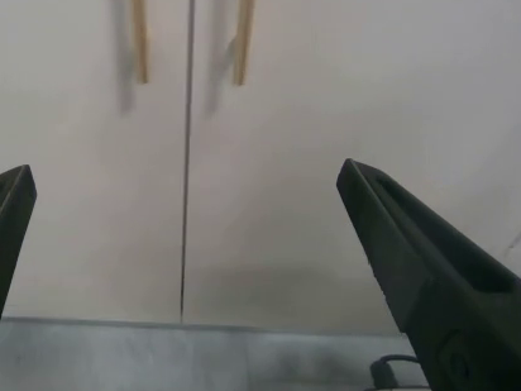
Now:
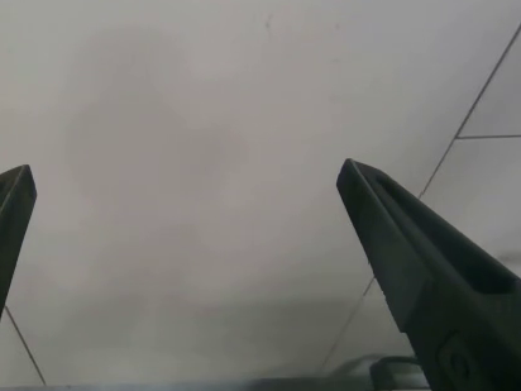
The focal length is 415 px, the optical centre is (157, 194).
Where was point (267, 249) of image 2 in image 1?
[445, 191]
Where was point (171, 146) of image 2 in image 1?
[412, 86]
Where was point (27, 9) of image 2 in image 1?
out of view
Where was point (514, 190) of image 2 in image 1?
out of view
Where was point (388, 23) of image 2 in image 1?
out of view
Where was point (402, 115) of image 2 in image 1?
out of view
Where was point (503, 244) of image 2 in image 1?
out of view
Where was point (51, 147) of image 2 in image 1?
[315, 82]
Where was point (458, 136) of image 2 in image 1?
out of view
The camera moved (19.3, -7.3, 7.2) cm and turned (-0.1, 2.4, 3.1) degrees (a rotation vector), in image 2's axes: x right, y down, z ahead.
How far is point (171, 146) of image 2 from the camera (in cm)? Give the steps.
Match in image 1: (412, 86)
Lens distortion: small
With the camera's turn undone = (412, 86) rotated by (0.1, -2.4, -3.1) degrees = (383, 75)
Disparity in x = 383 - 171 = 212 px
Pixels from centre = 383 - 157 = 226 px
Depth = (focal length * move right - pixels from centre * move ahead) / disparity = (415 * 19.3 - 226 * 7.2) / 212 = (8009.5 - 1627.2) / 212 = 6382.3 / 212 = 30.1 cm
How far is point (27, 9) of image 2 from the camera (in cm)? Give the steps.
Match in image 1: out of view, so can't triangulate
Estimated depth ≈ 22.2 cm
